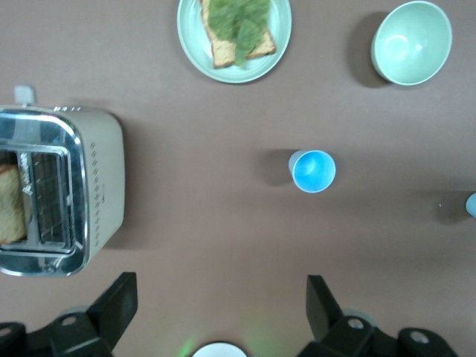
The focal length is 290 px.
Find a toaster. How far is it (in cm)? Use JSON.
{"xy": [65, 149], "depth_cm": 38.9}
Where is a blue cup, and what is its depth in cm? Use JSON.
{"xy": [313, 166], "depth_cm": 58.1}
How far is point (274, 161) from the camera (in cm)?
59.1
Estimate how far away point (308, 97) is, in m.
0.563
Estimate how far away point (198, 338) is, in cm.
68.9
